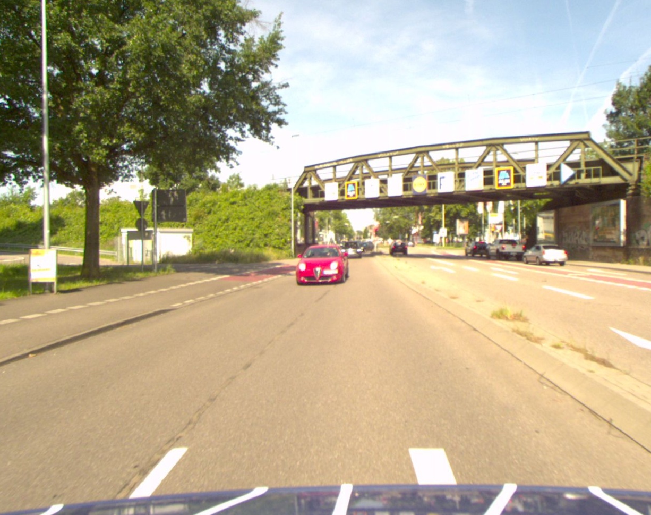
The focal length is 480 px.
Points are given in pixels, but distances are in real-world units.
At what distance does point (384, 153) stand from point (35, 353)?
34785mm

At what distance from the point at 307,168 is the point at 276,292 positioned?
30.1 meters

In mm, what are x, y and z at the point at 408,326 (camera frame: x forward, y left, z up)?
(8962, -1553, -1263)

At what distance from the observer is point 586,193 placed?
36109 millimetres

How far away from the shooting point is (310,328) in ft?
30.5

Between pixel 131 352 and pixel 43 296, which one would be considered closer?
pixel 131 352

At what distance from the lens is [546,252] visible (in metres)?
29.4

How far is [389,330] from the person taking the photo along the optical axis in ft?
28.6

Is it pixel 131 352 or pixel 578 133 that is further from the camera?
pixel 578 133

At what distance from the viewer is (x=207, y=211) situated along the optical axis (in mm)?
47476

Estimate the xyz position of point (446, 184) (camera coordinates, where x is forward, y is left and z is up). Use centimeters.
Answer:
(3590, -915, 555)

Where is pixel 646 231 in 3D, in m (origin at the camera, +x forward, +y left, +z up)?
(26.49, -18.22, 1.46)

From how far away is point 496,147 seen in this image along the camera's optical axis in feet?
111

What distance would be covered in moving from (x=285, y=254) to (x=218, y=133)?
16277 millimetres

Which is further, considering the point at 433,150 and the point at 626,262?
the point at 433,150

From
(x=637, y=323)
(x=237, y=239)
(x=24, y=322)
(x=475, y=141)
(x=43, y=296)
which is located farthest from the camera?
(x=237, y=239)

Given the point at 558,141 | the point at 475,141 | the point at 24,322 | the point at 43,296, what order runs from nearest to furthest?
the point at 24,322
the point at 43,296
the point at 558,141
the point at 475,141

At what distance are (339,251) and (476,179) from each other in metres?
19.9

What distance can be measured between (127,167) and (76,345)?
51.0ft

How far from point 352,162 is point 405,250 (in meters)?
13.9

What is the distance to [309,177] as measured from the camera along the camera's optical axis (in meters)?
44.8

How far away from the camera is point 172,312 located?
1205cm

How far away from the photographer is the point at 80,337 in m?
8.78
